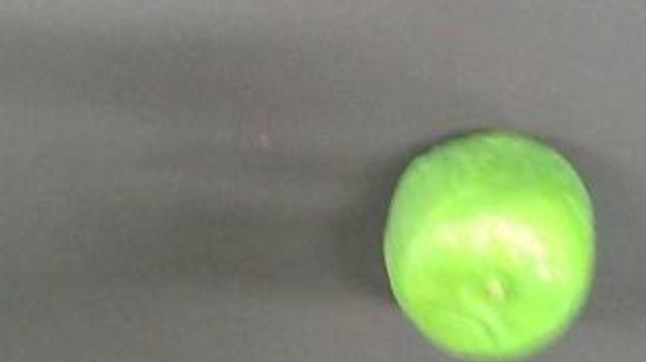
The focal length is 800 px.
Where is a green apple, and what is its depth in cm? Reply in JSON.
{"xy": [490, 245], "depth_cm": 24.8}
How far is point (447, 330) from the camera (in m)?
0.256
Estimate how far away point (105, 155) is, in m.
0.327
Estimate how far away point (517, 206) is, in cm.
25.2
